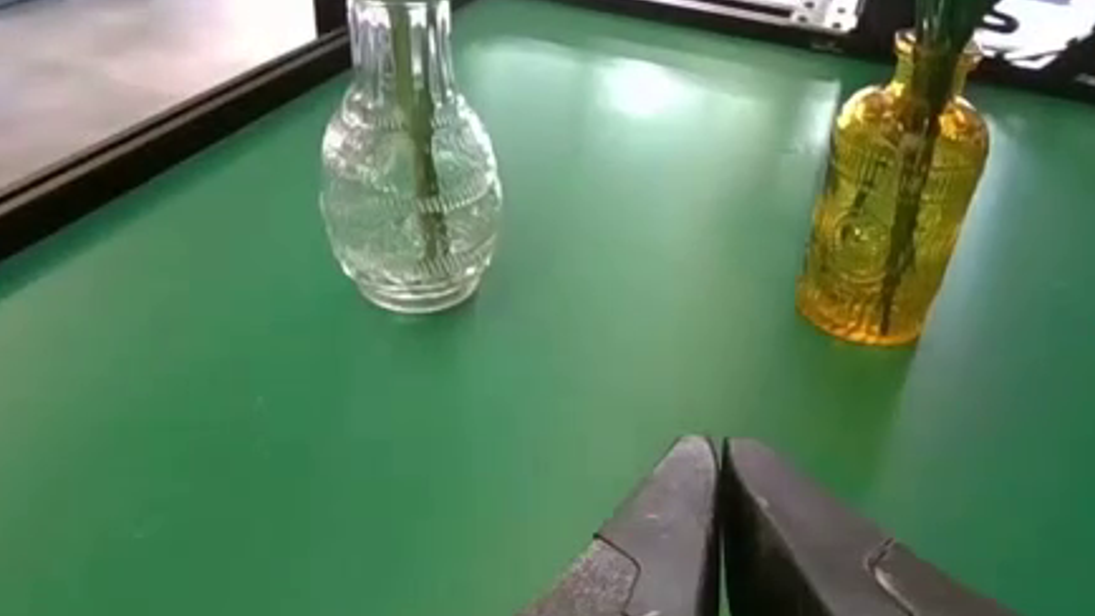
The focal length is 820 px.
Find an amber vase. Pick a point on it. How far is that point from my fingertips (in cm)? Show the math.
Where the fingertips would meet: at (717, 476), depth ≈ 11.0 cm
Amber vase: at (912, 132), depth ≈ 32.2 cm
Forward = object depth - fingertip depth = 32.2 - 11.0 = 21.2 cm
Right of the fingertips ≈ 9.7 cm
Down from the fingertips ≈ -9.8 cm
Straight-line distance = √(forward² + right² + down²) = √(21.2² + 9.7² + (-9.8)²) = 25.3 cm
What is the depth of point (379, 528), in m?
0.262
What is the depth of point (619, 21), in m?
0.710
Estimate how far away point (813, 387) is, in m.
0.342
